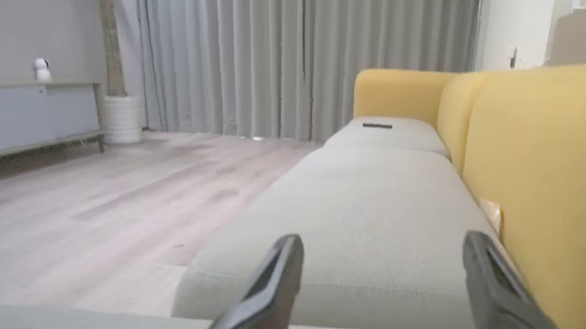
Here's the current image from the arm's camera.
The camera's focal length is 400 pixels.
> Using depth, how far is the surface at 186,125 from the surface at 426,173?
3.429 meters
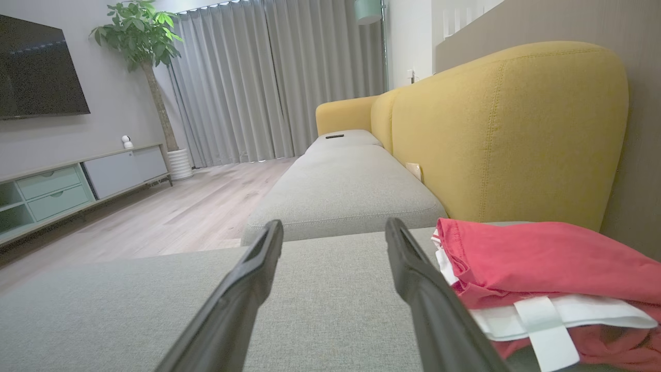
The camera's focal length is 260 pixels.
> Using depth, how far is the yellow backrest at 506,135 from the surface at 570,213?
0.234 meters
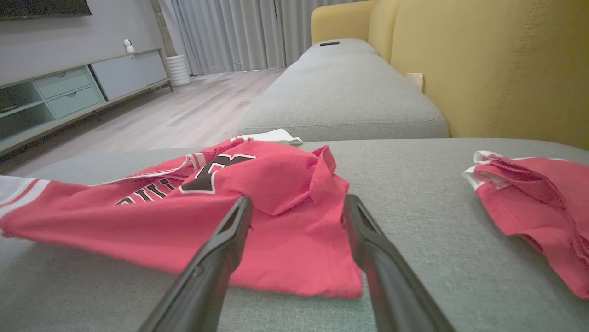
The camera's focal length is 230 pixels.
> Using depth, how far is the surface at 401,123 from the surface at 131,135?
1.860 meters
